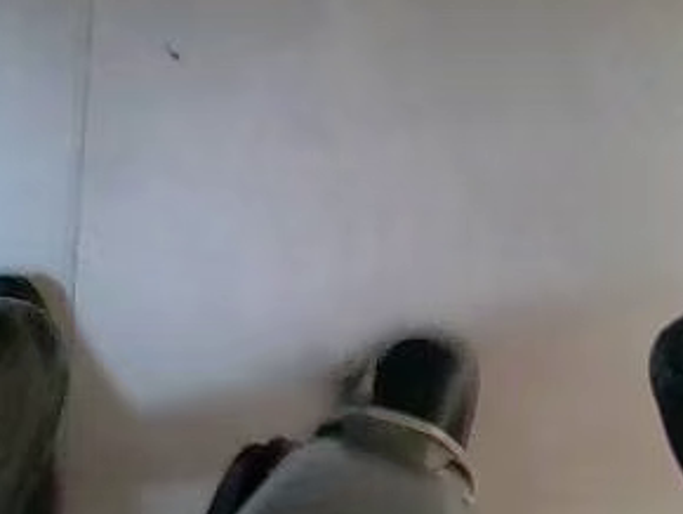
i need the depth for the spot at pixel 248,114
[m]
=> 0.637 m.
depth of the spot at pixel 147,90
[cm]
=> I'd estimate 63.7 cm.
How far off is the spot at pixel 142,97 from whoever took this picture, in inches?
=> 25.1 in or so.
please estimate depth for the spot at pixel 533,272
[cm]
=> 63.5 cm.
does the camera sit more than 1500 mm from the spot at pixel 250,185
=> nope
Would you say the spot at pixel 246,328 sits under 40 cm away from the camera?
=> nope
